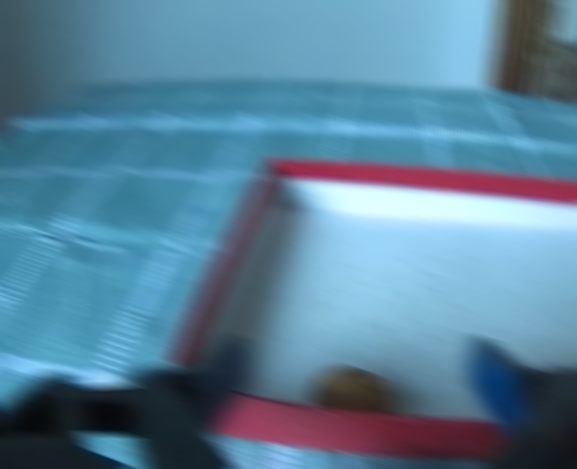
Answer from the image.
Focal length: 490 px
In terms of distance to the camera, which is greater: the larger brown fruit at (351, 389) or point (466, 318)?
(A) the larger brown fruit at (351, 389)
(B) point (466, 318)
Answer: (B)
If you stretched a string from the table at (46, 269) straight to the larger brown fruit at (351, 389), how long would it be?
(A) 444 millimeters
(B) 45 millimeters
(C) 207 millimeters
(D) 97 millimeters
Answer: (C)
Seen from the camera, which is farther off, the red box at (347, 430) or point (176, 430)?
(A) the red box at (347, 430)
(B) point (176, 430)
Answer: (A)
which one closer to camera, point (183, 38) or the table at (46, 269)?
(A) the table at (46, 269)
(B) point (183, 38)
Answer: (A)
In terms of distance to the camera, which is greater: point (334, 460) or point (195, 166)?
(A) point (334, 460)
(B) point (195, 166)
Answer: (B)
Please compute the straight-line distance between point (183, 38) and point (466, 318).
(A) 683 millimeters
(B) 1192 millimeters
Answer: (A)
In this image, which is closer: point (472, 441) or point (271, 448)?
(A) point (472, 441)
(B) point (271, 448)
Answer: (A)
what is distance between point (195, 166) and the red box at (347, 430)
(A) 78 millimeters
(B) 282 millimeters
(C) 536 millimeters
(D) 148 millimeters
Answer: (B)
